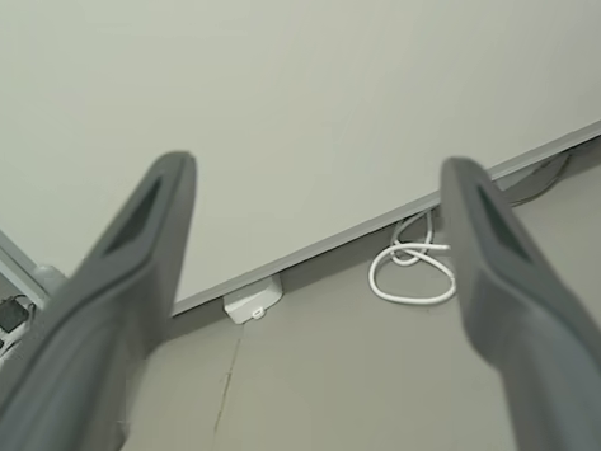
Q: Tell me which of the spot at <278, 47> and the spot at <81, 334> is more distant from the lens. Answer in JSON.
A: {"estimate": "spot at <278, 47>"}
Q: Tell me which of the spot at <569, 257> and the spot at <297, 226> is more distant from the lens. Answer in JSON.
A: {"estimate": "spot at <297, 226>"}
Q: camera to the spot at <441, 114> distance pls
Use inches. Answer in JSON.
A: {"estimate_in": 30.4}
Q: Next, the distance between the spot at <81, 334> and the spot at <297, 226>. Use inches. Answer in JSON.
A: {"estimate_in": 33.0}
